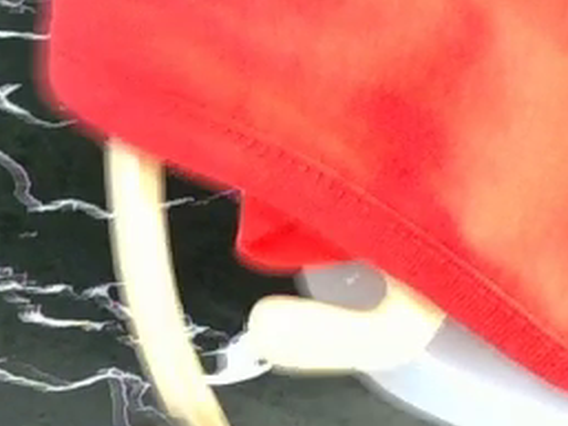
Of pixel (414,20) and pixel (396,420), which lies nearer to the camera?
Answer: Pixel (414,20).
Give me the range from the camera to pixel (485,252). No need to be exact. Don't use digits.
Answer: Eleven centimetres.
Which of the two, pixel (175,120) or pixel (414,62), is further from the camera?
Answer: Pixel (175,120).
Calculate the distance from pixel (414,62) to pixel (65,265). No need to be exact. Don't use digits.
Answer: Seventeen centimetres.
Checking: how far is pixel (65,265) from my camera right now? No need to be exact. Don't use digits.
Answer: Twenty-five centimetres.
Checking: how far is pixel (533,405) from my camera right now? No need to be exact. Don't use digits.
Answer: Fourteen centimetres.
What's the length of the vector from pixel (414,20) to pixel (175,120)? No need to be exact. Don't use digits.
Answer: Four centimetres.
